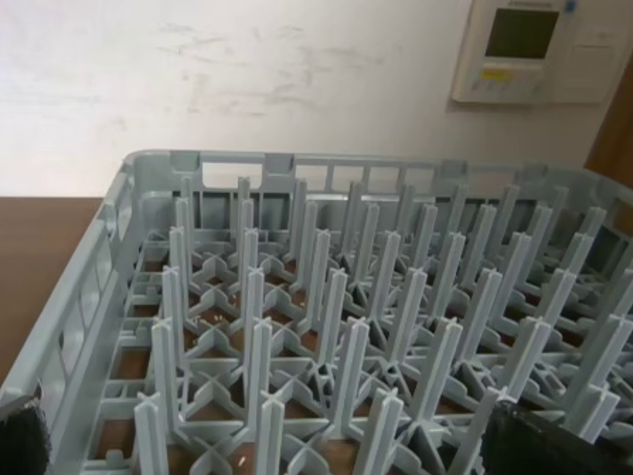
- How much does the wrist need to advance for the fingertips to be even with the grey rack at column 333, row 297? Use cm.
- Still 19.1 cm.
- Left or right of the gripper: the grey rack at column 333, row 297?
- For the grey rack at column 333, row 297, it's right.
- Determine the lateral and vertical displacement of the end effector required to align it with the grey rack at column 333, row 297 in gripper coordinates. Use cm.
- It's 4.4 cm to the right and 8.0 cm down.
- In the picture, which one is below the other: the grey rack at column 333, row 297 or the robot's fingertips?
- In the picture, the robot's fingertips are below the grey rack at column 333, row 297.
